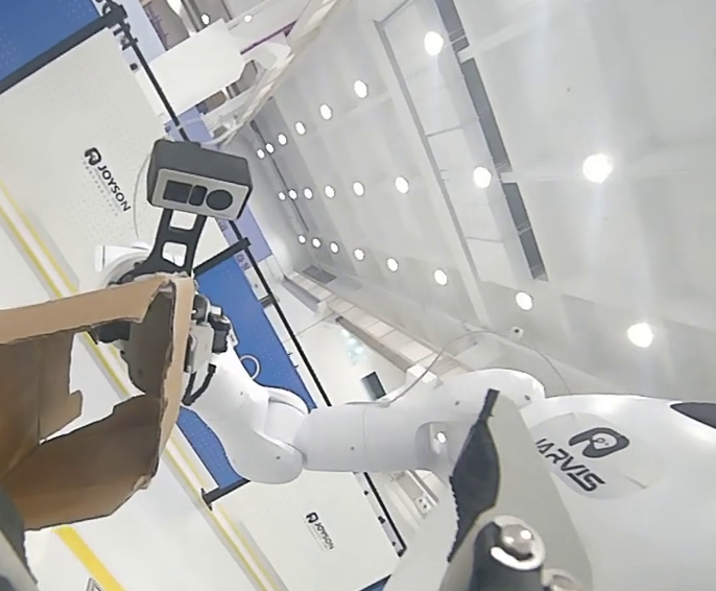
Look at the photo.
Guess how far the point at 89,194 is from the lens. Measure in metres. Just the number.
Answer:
2.754
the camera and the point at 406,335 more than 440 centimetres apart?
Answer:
yes
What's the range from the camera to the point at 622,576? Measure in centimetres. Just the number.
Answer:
29.7
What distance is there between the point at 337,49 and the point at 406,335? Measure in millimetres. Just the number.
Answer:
3884
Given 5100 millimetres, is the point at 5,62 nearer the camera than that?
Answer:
yes
